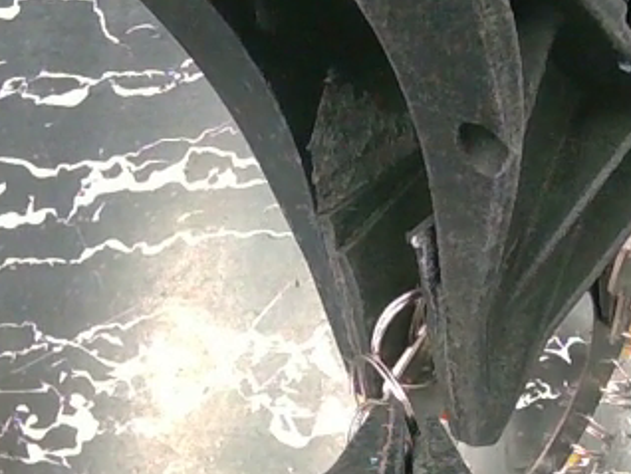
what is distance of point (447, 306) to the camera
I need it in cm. ~13.8 cm
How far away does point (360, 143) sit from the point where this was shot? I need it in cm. ~15.2 cm
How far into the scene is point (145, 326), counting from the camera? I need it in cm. ~40.8 cm
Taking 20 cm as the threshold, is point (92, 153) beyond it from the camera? Yes
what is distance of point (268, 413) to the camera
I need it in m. ~0.378 m
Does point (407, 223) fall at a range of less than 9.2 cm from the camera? No
